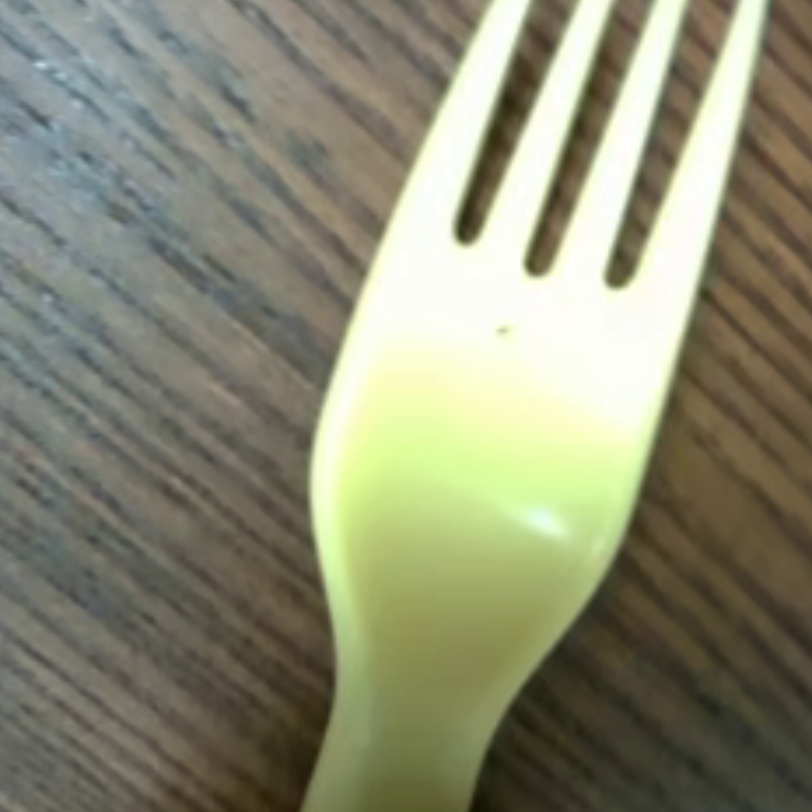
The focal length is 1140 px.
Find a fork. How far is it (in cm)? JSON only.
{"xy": [509, 362], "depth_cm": 9.2}
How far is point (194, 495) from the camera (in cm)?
9.5
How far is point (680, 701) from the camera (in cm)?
9.8
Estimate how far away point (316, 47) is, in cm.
9.1
